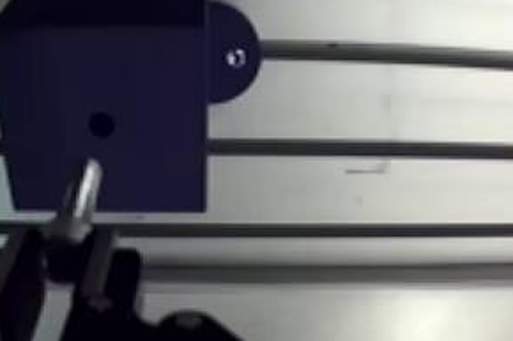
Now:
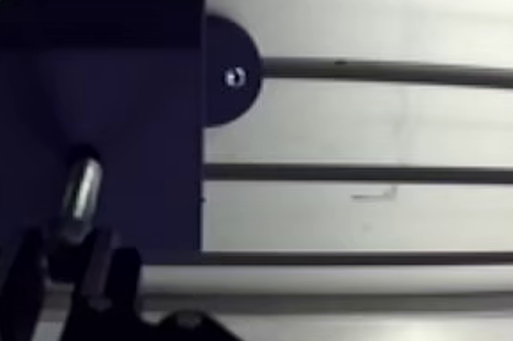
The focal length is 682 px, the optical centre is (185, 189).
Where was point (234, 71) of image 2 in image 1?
[234, 53]
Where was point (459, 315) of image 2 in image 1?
[450, 285]
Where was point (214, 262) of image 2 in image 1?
[216, 234]
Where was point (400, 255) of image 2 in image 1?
[393, 227]
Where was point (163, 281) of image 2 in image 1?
[169, 253]
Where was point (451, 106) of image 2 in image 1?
[437, 85]
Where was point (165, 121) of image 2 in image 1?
[173, 92]
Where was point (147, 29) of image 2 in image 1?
[156, 11]
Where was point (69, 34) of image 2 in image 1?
[87, 16]
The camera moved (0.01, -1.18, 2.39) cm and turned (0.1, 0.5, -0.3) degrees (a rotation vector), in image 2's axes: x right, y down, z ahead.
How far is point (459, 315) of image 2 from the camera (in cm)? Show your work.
In image 1: (450, 285)
Lens distortion: too large to triangulate
Depth by eye ≈ 33.4 cm
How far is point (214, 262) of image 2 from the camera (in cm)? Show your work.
In image 1: (216, 234)
Lens distortion: small
With the camera's turn undone = (216, 234) rotated by (-0.1, -0.5, 0.3) degrees = (210, 235)
Shift in y = 235 - 262 = -27 px
Pixels from centre = 235 - 189 = 46 px
Depth = (focal length * move down - pixels from centre * move ahead) / shift = (682 * (-1.18) - 46 * 2.39) / (-27) = (-804.76 - 109.94) / (-27) = -914.7 / (-27) = 33.9 cm
